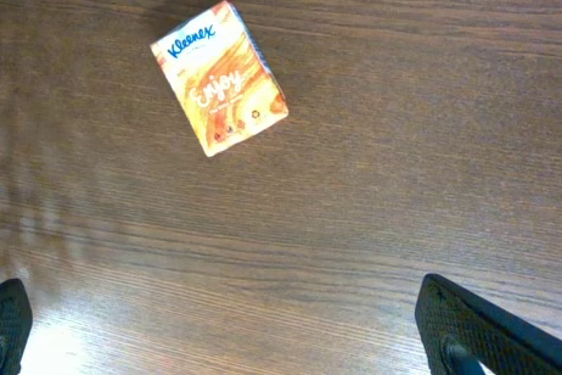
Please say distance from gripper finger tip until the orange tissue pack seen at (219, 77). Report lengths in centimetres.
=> 15.1 centimetres
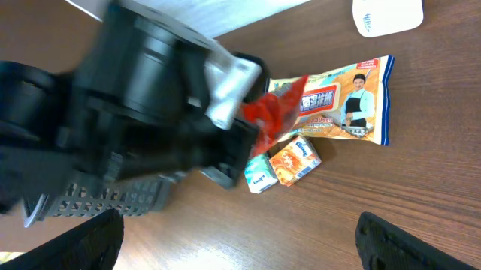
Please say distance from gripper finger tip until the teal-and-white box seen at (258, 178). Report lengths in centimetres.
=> 35.2 centimetres
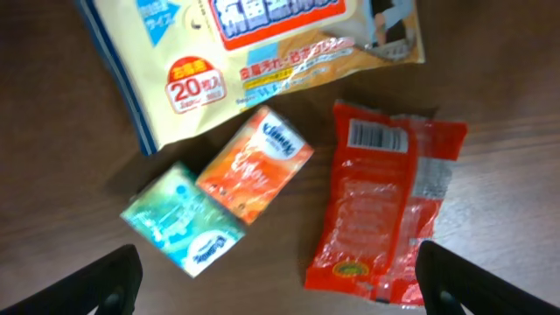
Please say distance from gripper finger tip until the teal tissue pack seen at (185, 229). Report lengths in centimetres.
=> 13.1 centimetres
